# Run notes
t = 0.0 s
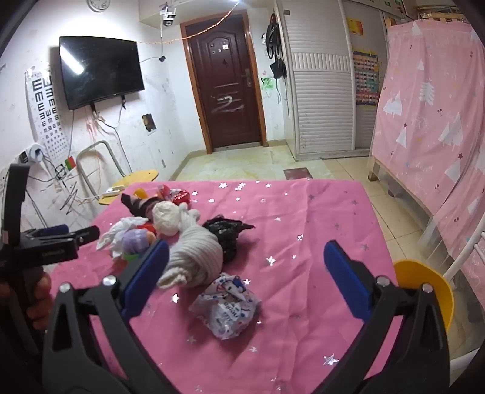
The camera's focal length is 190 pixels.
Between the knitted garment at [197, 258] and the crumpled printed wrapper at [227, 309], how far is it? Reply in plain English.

Just about 5.8 centimeters.

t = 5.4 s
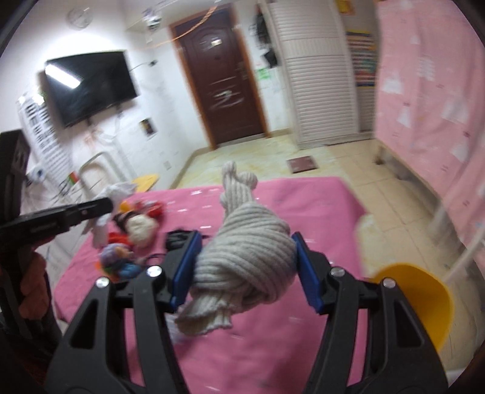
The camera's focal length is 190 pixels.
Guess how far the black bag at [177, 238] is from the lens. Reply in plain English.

That's 23.4 centimeters.

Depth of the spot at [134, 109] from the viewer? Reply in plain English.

Depth: 146.3 centimeters.

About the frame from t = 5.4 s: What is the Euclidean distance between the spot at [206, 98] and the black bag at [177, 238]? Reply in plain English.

They're about 250.5 centimeters apart.

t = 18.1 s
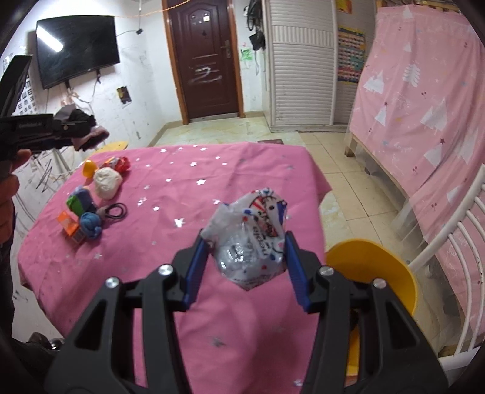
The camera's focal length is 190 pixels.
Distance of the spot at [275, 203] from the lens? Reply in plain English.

The spot at [275, 203] sits about 11.4 centimeters away.

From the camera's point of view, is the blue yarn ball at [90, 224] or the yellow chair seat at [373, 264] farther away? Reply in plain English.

The more distant is the yellow chair seat.

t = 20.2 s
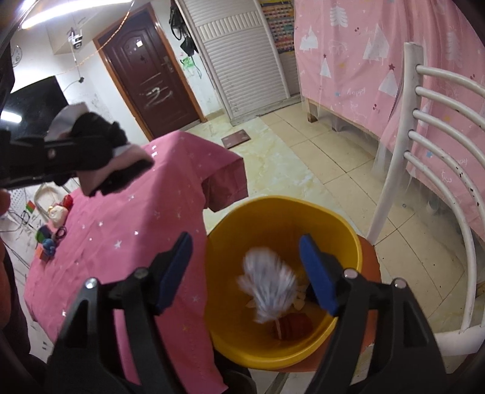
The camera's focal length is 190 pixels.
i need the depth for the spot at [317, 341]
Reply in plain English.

It's 12.4 centimeters away.

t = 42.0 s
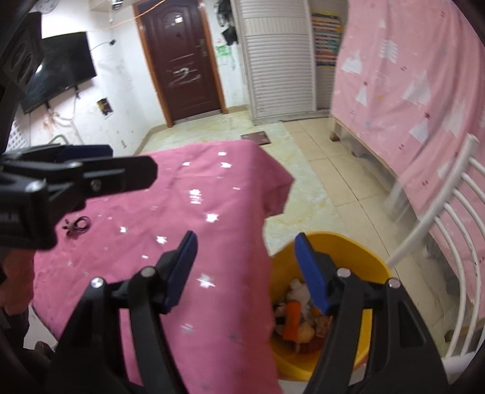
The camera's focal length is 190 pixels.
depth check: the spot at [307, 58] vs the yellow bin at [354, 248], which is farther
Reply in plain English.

The spot at [307, 58], it's more distant.

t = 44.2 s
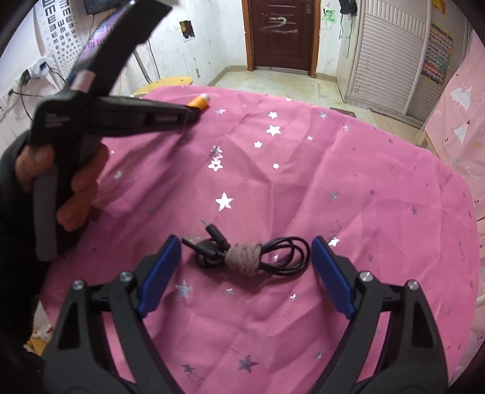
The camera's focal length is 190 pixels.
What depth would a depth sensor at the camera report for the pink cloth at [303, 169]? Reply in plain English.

That's 15.3 centimeters.

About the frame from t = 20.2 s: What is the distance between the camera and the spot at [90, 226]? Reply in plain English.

20.1 centimeters or so.

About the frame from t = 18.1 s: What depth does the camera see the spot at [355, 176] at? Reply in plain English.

About 136.9 centimeters from the camera.

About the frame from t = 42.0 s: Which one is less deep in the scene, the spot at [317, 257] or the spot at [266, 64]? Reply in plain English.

The spot at [317, 257] sits closer.

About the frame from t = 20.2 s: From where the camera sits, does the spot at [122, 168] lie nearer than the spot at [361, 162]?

yes

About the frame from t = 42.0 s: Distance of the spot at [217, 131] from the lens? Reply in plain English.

Looks like 205.7 centimeters.

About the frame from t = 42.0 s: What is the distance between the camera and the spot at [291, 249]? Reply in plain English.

Approximately 29.4 centimeters.

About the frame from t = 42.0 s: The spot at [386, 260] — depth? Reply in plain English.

About 75.1 centimeters.

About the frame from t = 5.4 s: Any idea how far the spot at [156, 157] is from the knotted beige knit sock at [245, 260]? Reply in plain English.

About 199.0 centimeters apart.

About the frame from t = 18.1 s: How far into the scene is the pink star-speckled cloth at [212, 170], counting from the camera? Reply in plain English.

It's roughly 28.3 centimeters from the lens.

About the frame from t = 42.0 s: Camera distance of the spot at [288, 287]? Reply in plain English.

Roughly 38.1 centimeters.

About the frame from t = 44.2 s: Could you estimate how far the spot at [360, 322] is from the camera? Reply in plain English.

Looks like 4.3 centimeters.

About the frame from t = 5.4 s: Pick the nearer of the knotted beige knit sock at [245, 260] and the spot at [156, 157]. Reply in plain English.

Going with the knotted beige knit sock at [245, 260].

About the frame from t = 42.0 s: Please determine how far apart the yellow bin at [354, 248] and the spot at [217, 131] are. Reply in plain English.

They're about 202.5 centimeters apart.

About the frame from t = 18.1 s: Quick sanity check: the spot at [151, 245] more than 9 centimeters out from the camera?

yes

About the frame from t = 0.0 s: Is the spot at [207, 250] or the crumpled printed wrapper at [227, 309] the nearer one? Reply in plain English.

Should be the crumpled printed wrapper at [227, 309].

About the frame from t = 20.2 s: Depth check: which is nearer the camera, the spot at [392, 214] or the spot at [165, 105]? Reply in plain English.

It's the spot at [392, 214].

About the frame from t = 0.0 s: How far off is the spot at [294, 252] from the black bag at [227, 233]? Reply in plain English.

I'd say 8.6 centimeters.

